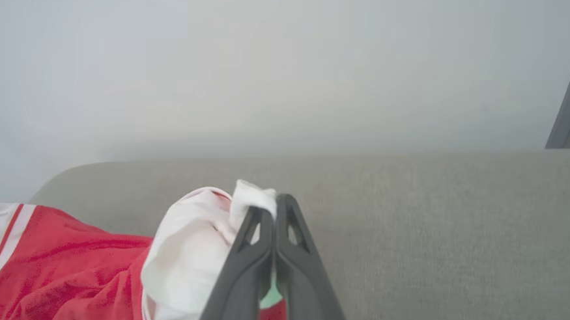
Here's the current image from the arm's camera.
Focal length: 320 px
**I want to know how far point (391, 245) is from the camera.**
13.7 inches

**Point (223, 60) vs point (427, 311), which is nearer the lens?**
point (427, 311)

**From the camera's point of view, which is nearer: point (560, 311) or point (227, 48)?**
point (560, 311)

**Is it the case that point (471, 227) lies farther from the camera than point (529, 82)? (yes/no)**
no

